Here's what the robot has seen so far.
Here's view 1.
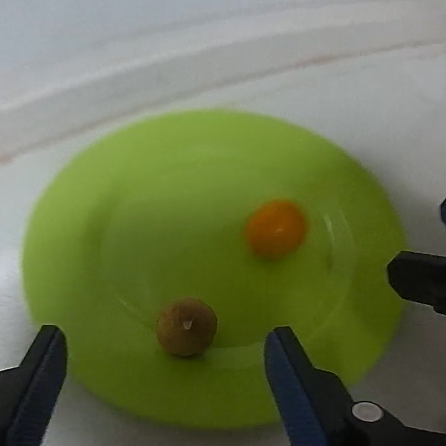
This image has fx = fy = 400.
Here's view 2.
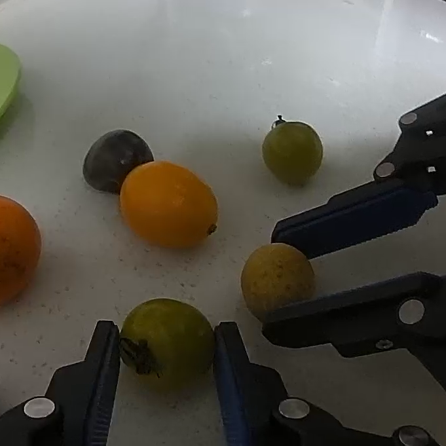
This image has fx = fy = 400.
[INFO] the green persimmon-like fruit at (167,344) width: 27 millimetres
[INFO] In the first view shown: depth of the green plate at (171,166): 259 millimetres
